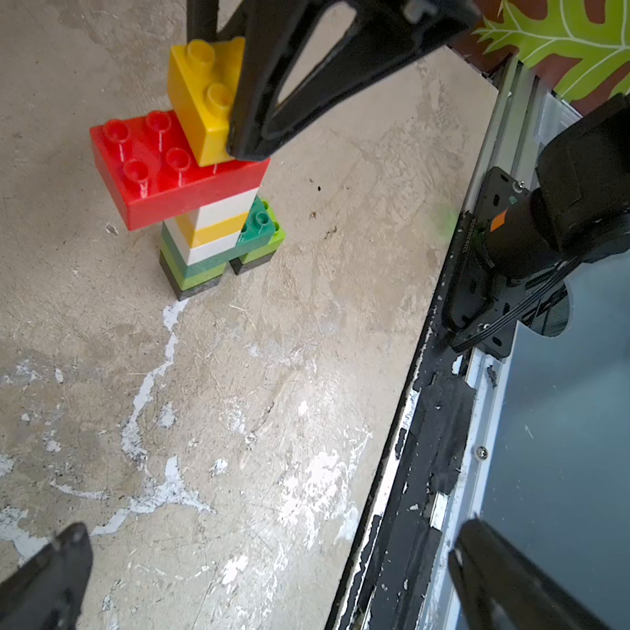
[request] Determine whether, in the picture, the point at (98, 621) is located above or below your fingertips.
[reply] Below.
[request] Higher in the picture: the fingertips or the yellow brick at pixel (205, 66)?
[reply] The yellow brick at pixel (205, 66).
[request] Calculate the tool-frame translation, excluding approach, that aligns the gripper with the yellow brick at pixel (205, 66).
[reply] Left by 1.0 inches / up by 4.1 inches.
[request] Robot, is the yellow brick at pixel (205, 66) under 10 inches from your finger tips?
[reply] Yes.
